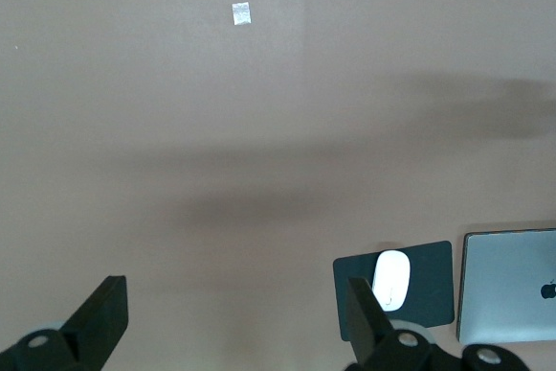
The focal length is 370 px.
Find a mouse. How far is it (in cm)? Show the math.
Pixel: (389, 281)
Endpoints: (373, 277), (409, 283)
Size in pixels = √((409 − 373)² + (283 − 277)²) = 36 px
Physical size ≈ 6.4 cm
Distance = focal length × physical size / size in pixels = 370 × 6.4 / 36 = 65.8 cm
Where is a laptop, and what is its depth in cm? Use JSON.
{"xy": [512, 285], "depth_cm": 64.8}
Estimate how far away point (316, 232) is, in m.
0.615
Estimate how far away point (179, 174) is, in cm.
58.4
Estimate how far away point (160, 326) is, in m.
0.633
